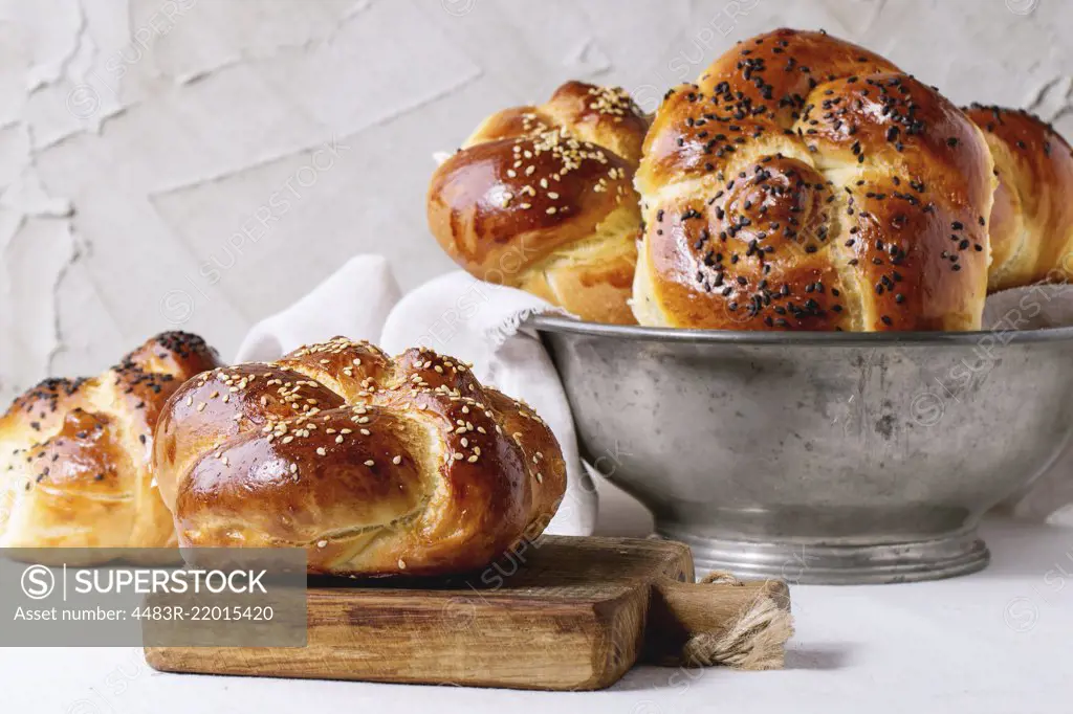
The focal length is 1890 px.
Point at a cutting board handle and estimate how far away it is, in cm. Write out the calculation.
Location: (719, 623)
Edge pixels: (647, 626), (792, 621)
Apparent size = √((792 − 647)² + (626 − 621)²) = 145 px
Actual size ≈ 5.0 cm
Depth = focal length × actual size / apparent size = 1890 × 5.0 / 145 = 65.2 cm
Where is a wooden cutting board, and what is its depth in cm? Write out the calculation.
Location: (521, 622)
Edge pixels: (145, 654), (789, 600)
Apparent size = √((789 − 145)² + (654 − 600)²) = 646 px
Actual size ≈ 21.7 cm
Depth = focal length × actual size / apparent size = 1890 × 21.7 / 646 = 63.5 cm
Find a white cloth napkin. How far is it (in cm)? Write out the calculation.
Location: (445, 332)
Edge pixels: (323, 284), (593, 487)
Apparent size = √((593 − 323)² + (487 − 284)²) = 338 px
Actual size ≈ 15.5 cm
Depth = focal length × actual size / apparent size = 1890 × 15.5 / 338 = 86.7 cm
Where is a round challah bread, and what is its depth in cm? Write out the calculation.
Location: (357, 460)
Edge pixels: (158, 444), (564, 476)
Apparent size = √((564 − 158)² + (476 − 444)²) = 407 px
Actual size ≈ 14.0 cm
Depth = focal length × actual size / apparent size = 1890 × 14.0 / 407 = 65.0 cm
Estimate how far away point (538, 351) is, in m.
0.83
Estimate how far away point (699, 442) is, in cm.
77.1
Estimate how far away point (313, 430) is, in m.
0.65
